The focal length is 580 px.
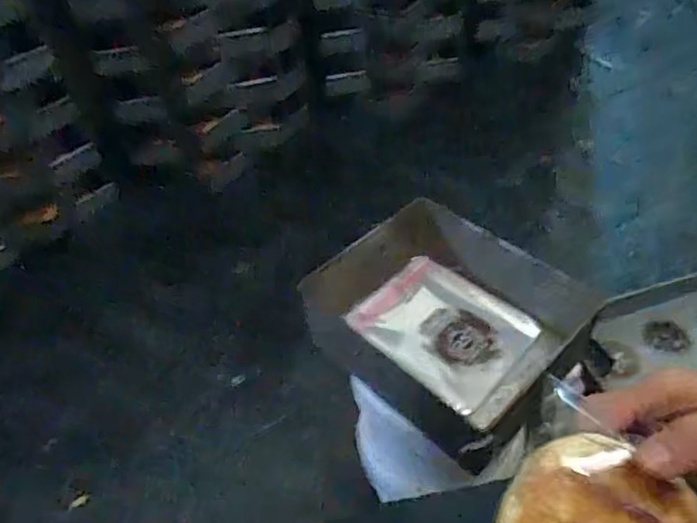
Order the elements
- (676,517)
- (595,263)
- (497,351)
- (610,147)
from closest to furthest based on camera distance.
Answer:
(676,517) → (610,147) → (595,263) → (497,351)

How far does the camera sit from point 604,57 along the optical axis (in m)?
0.412

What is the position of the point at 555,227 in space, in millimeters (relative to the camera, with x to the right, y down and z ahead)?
(212, -34, 590)

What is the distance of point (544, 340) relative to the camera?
25.98 inches

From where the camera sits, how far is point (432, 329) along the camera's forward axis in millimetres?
693

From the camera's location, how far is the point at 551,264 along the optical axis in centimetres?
62.5

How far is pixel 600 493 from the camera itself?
29.5 cm

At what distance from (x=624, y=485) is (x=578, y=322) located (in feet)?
1.208

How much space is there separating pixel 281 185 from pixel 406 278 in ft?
0.661

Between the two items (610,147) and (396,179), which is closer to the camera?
(610,147)

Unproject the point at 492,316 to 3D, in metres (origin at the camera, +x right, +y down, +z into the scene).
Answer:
(0.173, 0.067, 0.695)

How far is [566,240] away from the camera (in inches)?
23.34

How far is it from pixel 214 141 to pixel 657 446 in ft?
1.580

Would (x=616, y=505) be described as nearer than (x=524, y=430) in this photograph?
Yes

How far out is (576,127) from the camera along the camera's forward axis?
48.7cm

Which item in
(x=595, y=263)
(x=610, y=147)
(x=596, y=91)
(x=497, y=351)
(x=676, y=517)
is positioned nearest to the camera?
(x=676, y=517)

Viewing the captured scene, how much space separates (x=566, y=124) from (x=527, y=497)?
1.040 feet

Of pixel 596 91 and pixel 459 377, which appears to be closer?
pixel 596 91

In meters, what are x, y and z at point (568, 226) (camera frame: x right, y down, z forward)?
(0.222, -0.035, 0.581)

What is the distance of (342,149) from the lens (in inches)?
24.17

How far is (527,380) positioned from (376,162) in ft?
0.953

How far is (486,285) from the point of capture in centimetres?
71.8

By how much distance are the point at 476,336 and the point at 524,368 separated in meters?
0.066
